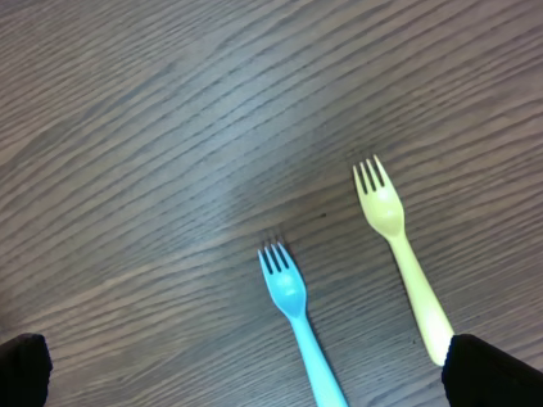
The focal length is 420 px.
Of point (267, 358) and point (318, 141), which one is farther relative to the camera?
point (267, 358)

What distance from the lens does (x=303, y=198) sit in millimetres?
297

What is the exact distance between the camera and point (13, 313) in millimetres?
309

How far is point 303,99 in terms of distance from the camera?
0.946 ft

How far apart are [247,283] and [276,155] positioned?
0.095 m

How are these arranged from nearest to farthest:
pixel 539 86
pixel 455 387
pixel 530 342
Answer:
pixel 455 387
pixel 539 86
pixel 530 342

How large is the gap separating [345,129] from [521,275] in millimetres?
161

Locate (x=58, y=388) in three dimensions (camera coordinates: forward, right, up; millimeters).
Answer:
(317, -170, -147)

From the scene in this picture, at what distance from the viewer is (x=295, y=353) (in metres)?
0.312

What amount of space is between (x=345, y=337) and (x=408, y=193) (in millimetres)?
114

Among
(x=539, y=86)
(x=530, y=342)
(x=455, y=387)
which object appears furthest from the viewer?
(x=530, y=342)

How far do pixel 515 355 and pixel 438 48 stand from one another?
0.735ft

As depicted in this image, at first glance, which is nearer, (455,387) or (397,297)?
(455,387)

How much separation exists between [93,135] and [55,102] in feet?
0.118

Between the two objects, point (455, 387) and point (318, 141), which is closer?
point (455, 387)

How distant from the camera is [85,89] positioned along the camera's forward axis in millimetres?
287

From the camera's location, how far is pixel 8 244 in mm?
302

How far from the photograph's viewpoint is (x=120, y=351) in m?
0.312

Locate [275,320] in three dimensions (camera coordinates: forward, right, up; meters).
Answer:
(0.309, 0.002, -0.086)

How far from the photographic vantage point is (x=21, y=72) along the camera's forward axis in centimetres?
28.6

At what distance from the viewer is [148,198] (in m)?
0.297

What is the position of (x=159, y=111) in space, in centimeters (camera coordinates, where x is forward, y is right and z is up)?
(28.9, -7.9, 6.5)

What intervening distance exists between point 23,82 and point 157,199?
12.8 cm
